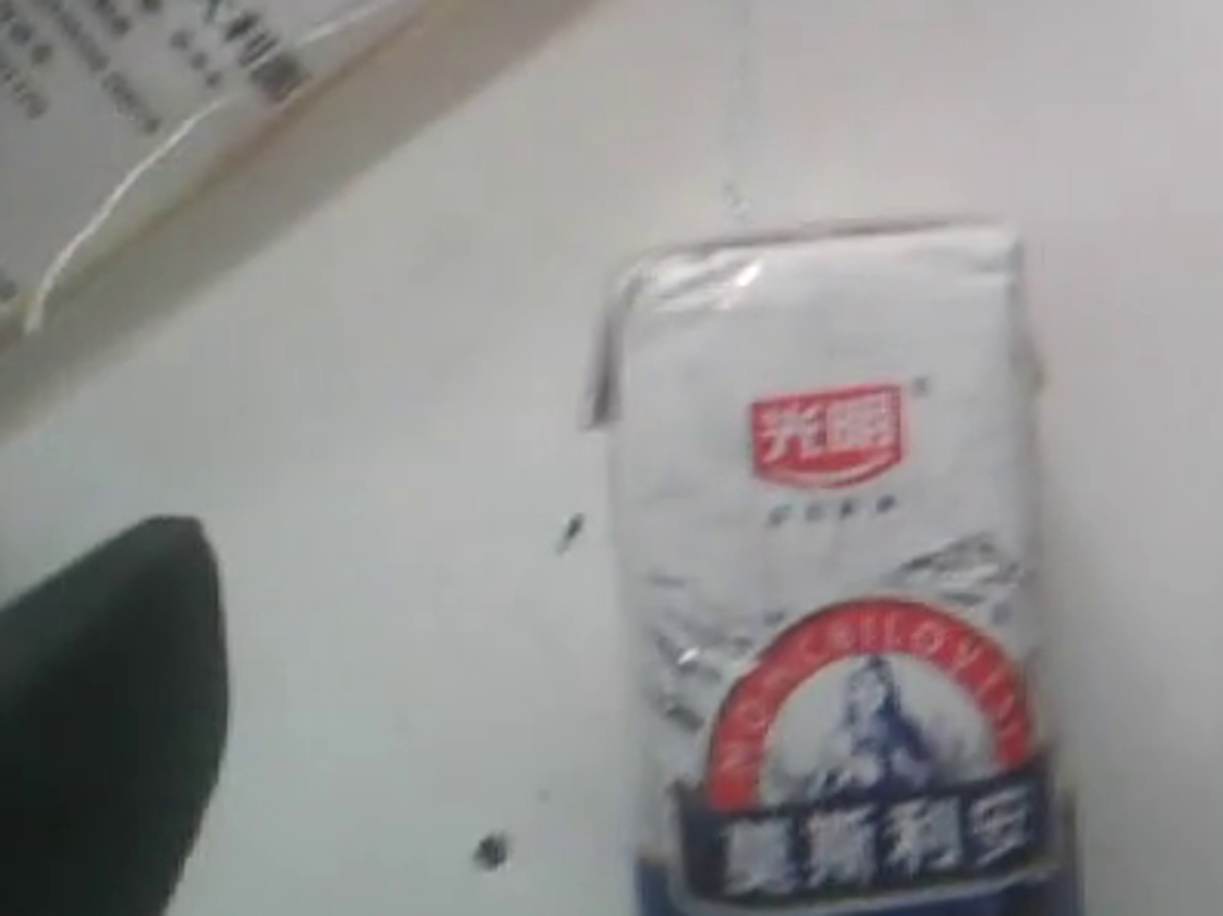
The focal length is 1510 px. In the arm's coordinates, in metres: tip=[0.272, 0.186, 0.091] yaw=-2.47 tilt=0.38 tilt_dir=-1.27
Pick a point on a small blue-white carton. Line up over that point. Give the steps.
Small blue-white carton: pixel (840, 628)
Spot straight below the gripper: (714, 562)
Offset right in the picture: about 0.013 m
Offset up in the picture: about -0.006 m
Picture right, in the arm's axes = (cos(yaw), sin(yaw)) = (cos(-2.47), sin(-2.47)) = (-0.783, -0.622)
Picture up, in the arm's axes = (-sin(yaw), cos(yaw)) = (0.622, -0.783)
Move = offset right * picture right + offset up * picture up = 0.013 * (-0.783, -0.622) + (-0.006) * (0.622, -0.783) = (-0.014, -0.003) m
Target = tip + move = (0.272, 0.186) + (-0.014, -0.003) = (0.258, 0.183) m
Length of the move = sqrt((-0.014)^2 + (-0.003)^2) = 0.014 m
Lined up to begin with (within 0.02 m)? 0.014 < 0.02, so yes
